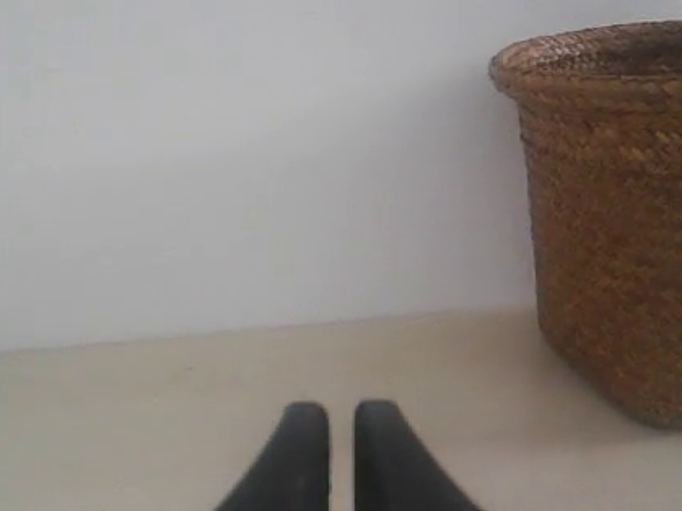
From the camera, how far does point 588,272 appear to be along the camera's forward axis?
1.726ft

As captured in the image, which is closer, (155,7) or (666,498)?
(666,498)

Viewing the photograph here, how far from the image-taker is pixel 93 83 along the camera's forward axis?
617 millimetres

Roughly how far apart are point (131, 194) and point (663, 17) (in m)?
0.45

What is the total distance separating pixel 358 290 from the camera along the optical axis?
704mm

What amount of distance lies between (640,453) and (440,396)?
0.466 ft

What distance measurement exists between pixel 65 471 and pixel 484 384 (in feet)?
0.98

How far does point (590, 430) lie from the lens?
53.2 cm

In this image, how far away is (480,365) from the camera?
62.4 centimetres

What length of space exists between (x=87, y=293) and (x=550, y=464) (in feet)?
1.33

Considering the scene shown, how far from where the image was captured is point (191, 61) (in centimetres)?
61.7

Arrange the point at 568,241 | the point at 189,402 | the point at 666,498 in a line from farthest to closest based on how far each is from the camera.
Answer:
the point at 189,402 > the point at 568,241 > the point at 666,498

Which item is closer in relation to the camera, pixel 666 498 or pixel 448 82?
pixel 666 498

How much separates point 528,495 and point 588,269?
15.1 centimetres

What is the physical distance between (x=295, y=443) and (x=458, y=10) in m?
0.58

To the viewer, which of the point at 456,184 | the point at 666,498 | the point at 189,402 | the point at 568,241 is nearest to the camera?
the point at 666,498

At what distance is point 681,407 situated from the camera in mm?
514

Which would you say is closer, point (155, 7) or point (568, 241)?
point (568, 241)

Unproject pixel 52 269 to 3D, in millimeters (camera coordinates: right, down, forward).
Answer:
(-240, 12, 671)

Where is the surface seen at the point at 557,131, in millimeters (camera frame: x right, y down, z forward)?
(134, -77, 499)

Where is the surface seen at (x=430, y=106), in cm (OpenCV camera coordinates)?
(7.2, -12.0, 64.6)

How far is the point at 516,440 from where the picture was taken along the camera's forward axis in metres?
0.53

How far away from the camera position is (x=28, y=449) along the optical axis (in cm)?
55.7
